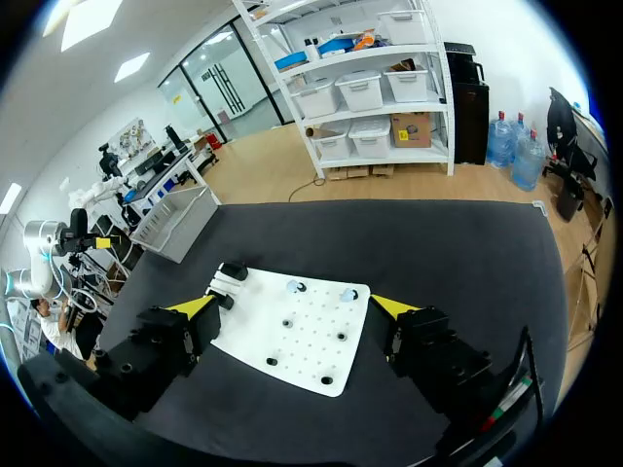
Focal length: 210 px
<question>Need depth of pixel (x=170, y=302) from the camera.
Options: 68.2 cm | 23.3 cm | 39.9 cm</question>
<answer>39.9 cm</answer>
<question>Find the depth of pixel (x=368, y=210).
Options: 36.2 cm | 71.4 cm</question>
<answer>36.2 cm</answer>
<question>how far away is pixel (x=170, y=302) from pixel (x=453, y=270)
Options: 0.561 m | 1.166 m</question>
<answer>0.561 m</answer>
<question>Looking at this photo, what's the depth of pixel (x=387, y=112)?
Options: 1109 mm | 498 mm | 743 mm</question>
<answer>1109 mm</answer>
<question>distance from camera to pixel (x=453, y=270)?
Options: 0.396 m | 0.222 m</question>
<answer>0.222 m</answer>
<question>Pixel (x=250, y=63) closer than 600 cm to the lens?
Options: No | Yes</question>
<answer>Yes</answer>
